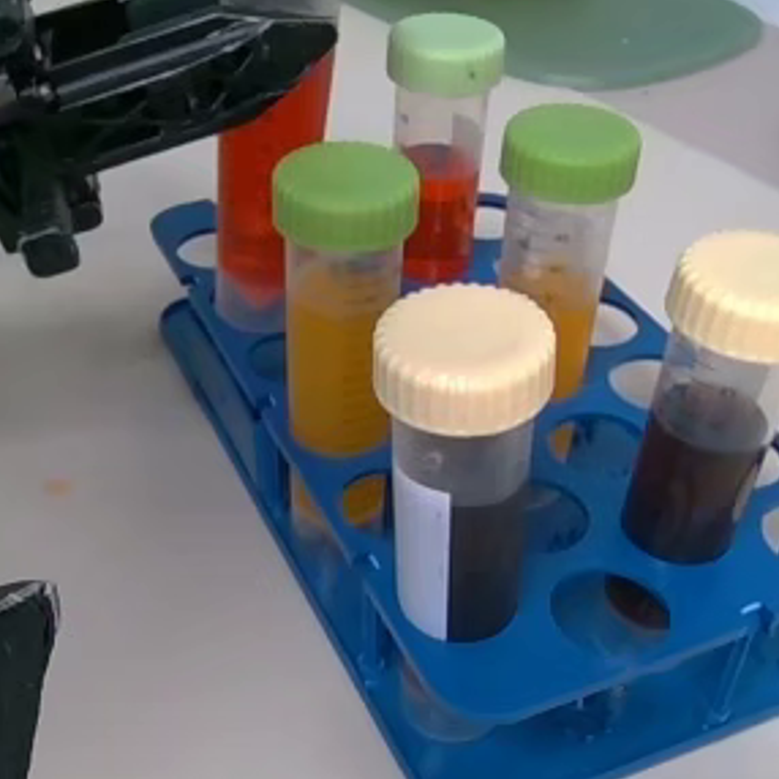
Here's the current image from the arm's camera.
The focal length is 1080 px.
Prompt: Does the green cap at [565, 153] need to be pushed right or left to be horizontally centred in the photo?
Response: left

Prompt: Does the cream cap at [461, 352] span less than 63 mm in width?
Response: yep

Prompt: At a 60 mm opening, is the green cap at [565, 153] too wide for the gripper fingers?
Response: nope

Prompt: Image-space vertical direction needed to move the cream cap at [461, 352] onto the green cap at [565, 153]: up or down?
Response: up

